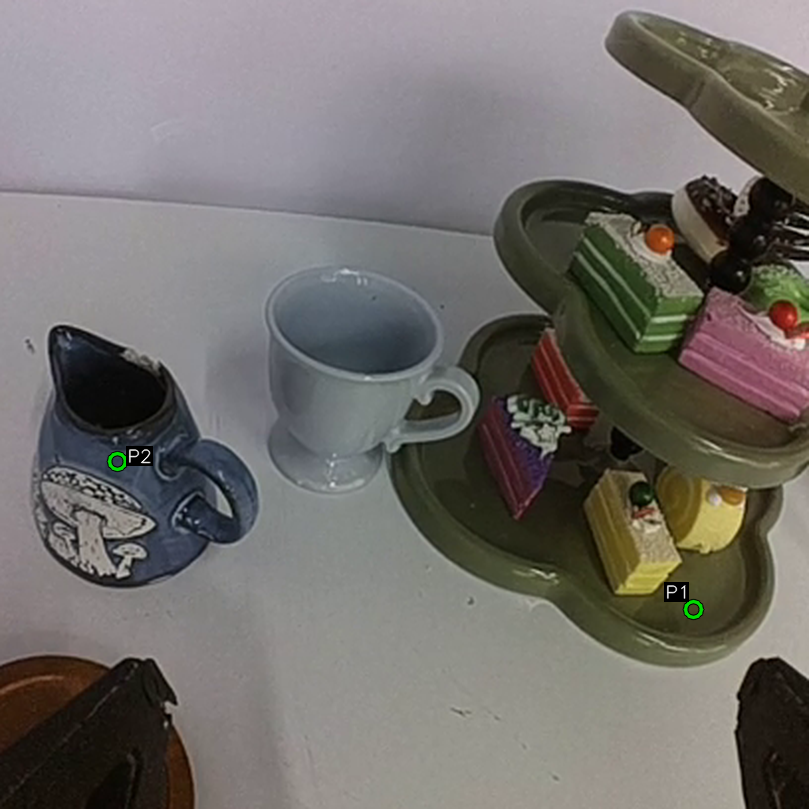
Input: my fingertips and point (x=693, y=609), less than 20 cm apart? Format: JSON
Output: {"answer": false}
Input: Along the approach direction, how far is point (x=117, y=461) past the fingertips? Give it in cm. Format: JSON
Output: {"answer_cm": 14.1}
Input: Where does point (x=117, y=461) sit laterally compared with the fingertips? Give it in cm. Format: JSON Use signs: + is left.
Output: {"left_cm": 13.4}
